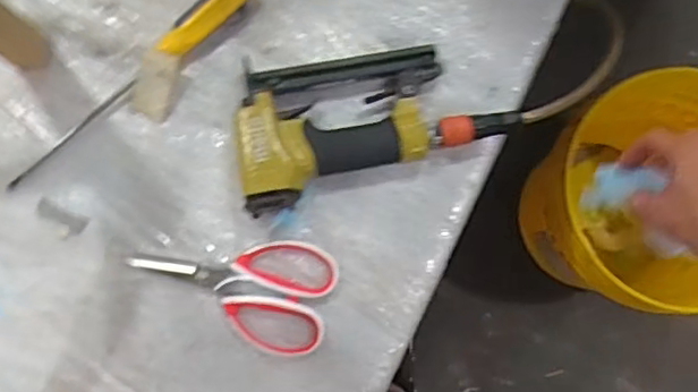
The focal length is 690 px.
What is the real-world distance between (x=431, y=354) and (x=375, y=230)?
25.35 inches

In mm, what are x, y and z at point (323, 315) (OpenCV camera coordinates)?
(-23, 106, 612)

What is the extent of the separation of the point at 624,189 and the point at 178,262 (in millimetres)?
388

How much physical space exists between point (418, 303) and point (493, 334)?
62.6 cm

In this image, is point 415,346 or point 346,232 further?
point 415,346

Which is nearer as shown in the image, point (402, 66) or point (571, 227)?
point (402, 66)

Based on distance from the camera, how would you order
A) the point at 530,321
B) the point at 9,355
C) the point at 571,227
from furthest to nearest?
the point at 530,321 → the point at 571,227 → the point at 9,355

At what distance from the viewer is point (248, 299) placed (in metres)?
0.61

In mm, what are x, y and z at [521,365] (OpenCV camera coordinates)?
(297, 292, 1186)

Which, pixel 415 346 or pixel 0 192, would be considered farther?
pixel 415 346

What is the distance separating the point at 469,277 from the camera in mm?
1244

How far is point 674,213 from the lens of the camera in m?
0.48

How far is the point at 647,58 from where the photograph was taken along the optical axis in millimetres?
1368

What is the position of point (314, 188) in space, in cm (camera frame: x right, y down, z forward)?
(-3.1, -0.7, 61.5)

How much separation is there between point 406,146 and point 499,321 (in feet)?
2.27

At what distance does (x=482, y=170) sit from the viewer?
2.145 ft

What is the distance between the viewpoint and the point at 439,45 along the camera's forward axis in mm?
643

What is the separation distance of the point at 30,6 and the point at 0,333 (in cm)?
30.3

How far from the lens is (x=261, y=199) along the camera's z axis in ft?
1.97

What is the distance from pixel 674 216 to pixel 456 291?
0.78 metres

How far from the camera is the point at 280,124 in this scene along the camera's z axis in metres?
0.62

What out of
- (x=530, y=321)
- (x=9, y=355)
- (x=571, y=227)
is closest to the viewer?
(x=9, y=355)

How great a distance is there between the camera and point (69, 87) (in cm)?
64.6
